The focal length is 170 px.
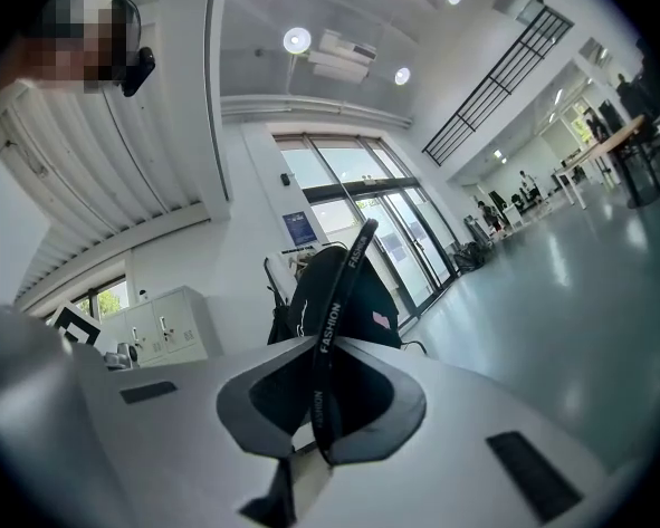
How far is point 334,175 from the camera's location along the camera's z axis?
9.849 feet

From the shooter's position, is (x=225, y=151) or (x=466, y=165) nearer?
(x=225, y=151)

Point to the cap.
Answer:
(337, 290)

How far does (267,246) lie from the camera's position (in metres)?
1.89

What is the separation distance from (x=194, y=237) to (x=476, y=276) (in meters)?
4.69

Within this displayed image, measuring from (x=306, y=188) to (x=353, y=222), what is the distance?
100.3 centimetres

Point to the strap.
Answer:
(330, 334)

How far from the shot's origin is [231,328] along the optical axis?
148.3cm

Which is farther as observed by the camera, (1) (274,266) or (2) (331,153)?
(2) (331,153)

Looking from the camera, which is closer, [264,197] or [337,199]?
[264,197]

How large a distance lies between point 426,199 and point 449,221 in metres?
0.85

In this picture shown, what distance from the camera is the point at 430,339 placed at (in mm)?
1842

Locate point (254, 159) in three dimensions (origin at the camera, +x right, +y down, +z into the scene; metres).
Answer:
(-1.188, -1.640, 2.246)

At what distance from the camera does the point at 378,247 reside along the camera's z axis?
281.1cm

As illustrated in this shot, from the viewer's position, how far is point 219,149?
1.24 m

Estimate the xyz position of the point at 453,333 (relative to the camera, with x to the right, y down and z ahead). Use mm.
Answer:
(1478, 837, 1697)

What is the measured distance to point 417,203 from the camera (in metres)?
3.72

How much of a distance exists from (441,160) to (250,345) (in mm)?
6450

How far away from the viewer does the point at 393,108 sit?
4040 millimetres
